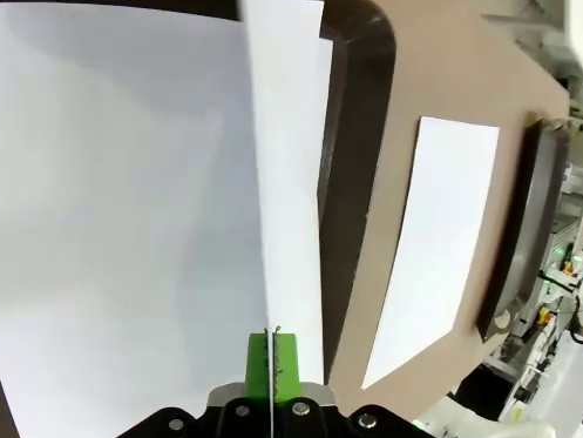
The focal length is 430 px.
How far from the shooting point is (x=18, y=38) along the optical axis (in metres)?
0.137

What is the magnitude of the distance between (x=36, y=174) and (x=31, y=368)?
0.333 feet

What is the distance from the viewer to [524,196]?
0.584m

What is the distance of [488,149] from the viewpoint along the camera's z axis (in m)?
0.491

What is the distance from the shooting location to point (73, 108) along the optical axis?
0.538 feet

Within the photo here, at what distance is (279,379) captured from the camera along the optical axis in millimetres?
114

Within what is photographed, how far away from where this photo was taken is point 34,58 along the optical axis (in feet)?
0.475

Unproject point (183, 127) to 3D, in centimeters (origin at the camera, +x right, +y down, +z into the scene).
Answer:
(-5.4, -4.6, 20.4)

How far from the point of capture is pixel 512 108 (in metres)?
0.520

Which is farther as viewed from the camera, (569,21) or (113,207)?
(569,21)

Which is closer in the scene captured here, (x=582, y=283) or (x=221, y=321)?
(x=221, y=321)

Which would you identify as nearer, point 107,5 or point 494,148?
point 107,5

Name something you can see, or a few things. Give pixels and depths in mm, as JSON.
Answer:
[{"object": "flat white sheet", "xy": [100, 237], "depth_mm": 191}]

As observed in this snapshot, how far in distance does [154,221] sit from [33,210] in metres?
0.063

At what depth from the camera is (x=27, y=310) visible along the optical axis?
0.566ft

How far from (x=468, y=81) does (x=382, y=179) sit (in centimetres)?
17.0

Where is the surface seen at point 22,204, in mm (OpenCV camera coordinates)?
(-117, -7, 160)

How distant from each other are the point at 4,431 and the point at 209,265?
157 mm
